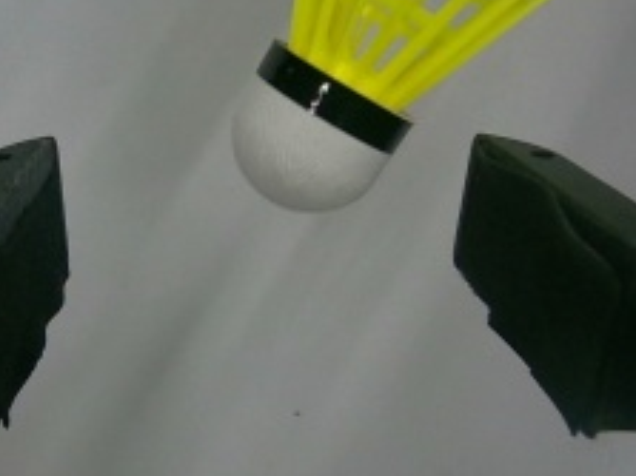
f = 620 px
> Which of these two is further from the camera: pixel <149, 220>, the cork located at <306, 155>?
pixel <149, 220>
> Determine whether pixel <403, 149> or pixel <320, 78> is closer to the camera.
pixel <320, 78>
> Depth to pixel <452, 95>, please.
roughly 196 mm
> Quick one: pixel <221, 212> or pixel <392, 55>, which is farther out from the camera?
pixel <221, 212>
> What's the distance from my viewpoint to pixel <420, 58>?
roughly 94 mm
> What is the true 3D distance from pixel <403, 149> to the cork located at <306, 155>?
roughly 100 mm
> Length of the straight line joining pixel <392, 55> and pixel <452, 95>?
roughly 108 mm
